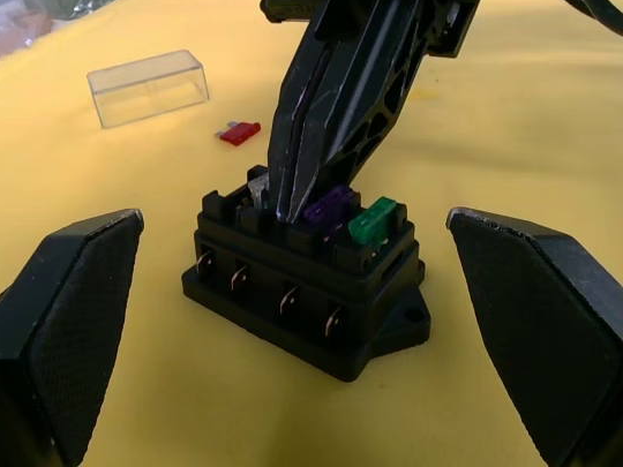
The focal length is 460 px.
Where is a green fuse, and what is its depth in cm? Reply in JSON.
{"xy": [373, 221], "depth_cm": 12.1}
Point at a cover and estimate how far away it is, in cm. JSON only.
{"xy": [148, 87], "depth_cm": 29.0}
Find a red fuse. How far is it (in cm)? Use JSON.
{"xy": [238, 132], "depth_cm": 23.7}
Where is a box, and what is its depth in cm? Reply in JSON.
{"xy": [307, 271], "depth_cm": 12.5}
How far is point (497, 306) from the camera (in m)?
0.084
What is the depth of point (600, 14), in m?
0.175
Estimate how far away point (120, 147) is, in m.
0.249
